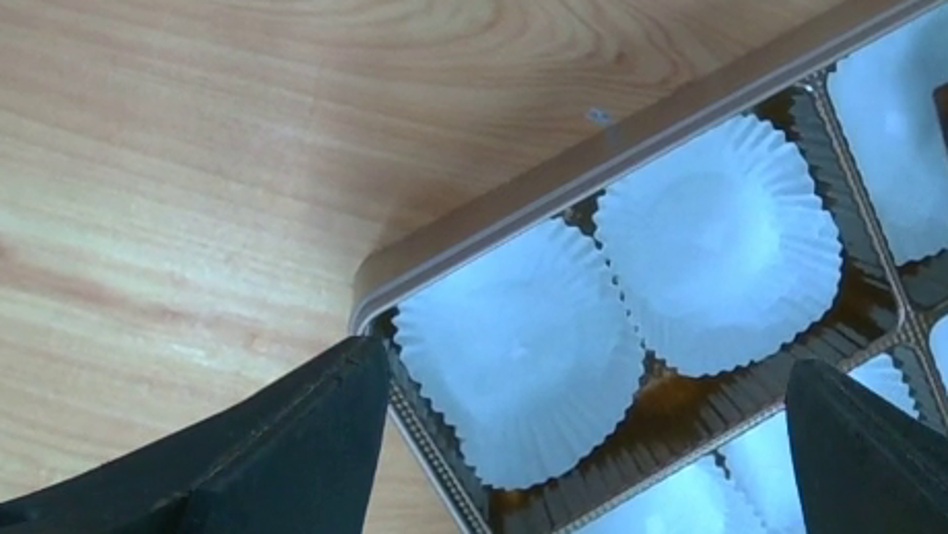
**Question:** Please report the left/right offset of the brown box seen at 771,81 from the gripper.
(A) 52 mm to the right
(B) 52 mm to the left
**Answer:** A

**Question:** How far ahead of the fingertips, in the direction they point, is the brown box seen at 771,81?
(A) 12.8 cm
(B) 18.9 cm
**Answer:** A

